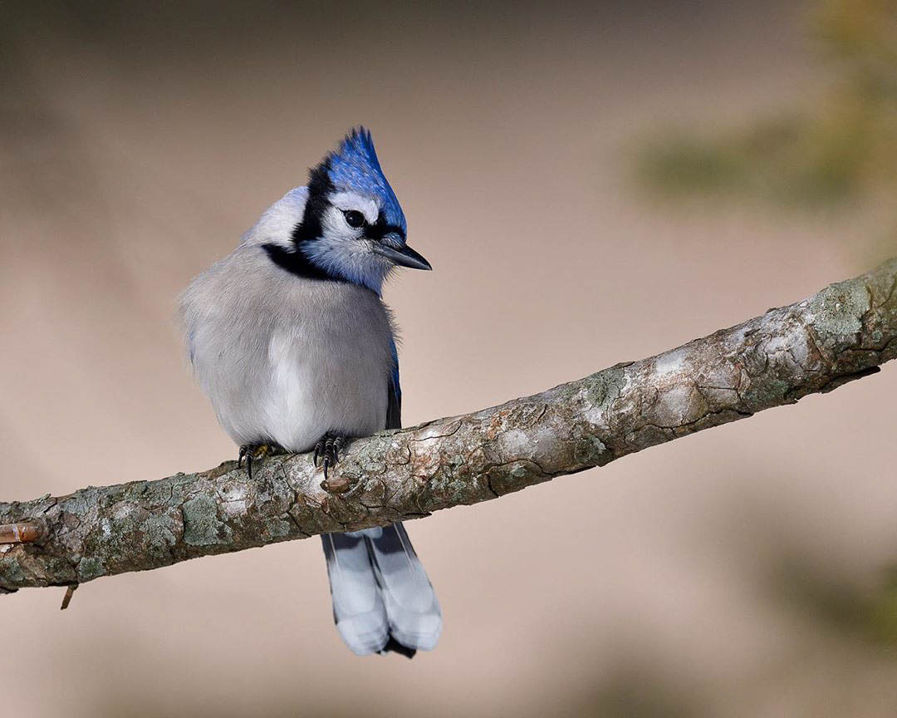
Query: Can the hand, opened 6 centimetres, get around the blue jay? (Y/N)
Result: N
